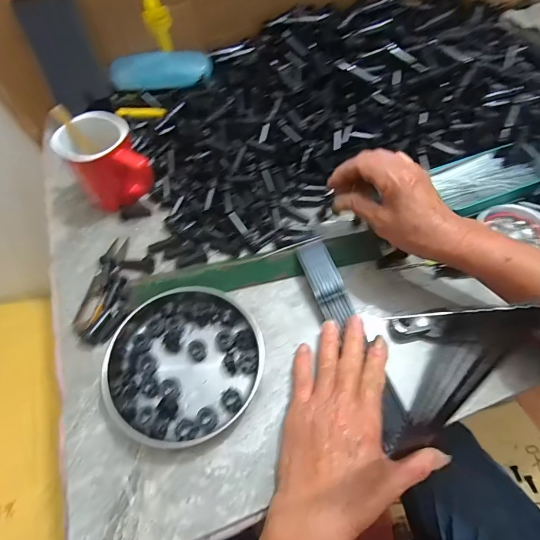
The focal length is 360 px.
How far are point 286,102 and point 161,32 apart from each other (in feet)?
0.754

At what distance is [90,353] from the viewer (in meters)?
0.362

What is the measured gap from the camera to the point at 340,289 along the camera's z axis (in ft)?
1.212

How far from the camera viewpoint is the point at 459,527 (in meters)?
0.466

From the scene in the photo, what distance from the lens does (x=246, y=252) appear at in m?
0.419

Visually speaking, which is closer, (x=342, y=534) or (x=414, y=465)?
(x=342, y=534)

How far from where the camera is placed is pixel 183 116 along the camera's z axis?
0.496 metres

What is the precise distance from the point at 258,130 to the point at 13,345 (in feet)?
2.380

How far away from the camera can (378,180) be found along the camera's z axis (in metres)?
0.322

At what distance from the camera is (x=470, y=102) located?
1.656ft

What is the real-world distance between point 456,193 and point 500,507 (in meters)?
0.402

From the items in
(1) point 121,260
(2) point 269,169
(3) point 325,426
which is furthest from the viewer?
(2) point 269,169

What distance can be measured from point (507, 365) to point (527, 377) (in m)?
0.017

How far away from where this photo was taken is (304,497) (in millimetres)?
269

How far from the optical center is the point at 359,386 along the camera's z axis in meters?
0.310

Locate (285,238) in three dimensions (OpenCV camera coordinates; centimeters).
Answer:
(1.7, -3.7, 41.3)

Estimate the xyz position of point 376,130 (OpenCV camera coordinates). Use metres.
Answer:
(0.141, -0.186, 0.466)

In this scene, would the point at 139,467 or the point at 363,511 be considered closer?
the point at 363,511

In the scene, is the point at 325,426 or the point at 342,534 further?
the point at 325,426

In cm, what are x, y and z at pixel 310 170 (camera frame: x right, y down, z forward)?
(5.2, -12.8, 45.6)

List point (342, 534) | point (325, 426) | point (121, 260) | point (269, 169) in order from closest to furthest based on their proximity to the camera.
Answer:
point (342, 534)
point (325, 426)
point (121, 260)
point (269, 169)

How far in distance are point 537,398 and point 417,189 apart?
1146 mm

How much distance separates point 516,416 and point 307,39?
118.7 centimetres
